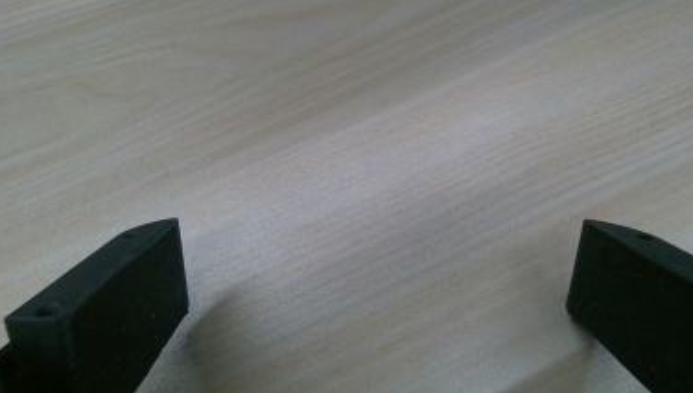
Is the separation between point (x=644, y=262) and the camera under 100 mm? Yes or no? yes
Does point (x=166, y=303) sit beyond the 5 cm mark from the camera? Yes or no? yes
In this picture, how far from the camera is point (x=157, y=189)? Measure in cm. approximately 15.7 cm
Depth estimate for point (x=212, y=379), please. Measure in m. approximately 0.120 m
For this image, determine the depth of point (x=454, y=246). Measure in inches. approximately 5.5 in
